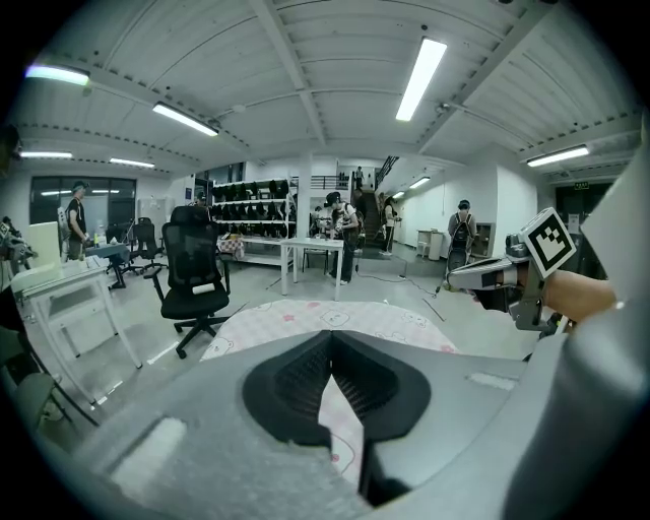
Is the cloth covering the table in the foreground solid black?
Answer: No, it is not.
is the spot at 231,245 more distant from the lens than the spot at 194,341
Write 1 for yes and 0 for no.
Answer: 1
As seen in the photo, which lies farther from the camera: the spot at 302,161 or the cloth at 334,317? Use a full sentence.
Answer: Given the spot at 302,161 and the cloth at 334,317, the farther one from the lens is the spot at 302,161.
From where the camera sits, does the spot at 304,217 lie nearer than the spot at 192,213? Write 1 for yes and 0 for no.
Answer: 0
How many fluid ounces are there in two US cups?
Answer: There are 16 US fluid ounces in two US cups.
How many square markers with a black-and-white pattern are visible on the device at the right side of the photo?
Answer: There is one such marker visible.
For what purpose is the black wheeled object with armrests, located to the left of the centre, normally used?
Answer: Sitting, typically at a desk
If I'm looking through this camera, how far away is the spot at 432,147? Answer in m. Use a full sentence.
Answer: In camera coordinates, the spot at 432,147 has a depth of 2.42 metres.
